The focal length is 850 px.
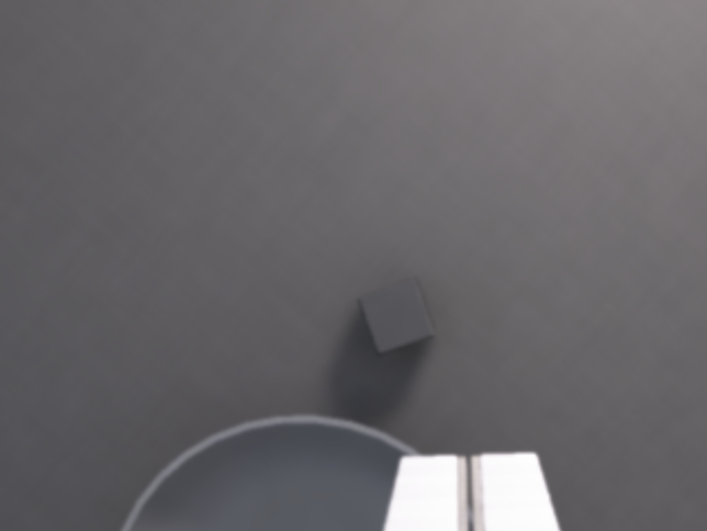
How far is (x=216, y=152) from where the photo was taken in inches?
17.73

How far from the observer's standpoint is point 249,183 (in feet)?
1.47

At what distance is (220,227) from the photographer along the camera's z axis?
0.45 metres

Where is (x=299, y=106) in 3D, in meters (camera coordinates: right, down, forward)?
(-0.026, -0.079, 0.445)

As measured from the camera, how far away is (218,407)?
453 millimetres

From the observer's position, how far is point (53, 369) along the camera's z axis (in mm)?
461

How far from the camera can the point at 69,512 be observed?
1.516 feet

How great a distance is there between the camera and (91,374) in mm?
459

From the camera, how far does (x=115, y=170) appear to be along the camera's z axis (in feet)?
1.50

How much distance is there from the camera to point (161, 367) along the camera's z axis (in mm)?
455

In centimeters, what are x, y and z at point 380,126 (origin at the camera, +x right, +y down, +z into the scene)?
(1.5, -7.0, 44.1)
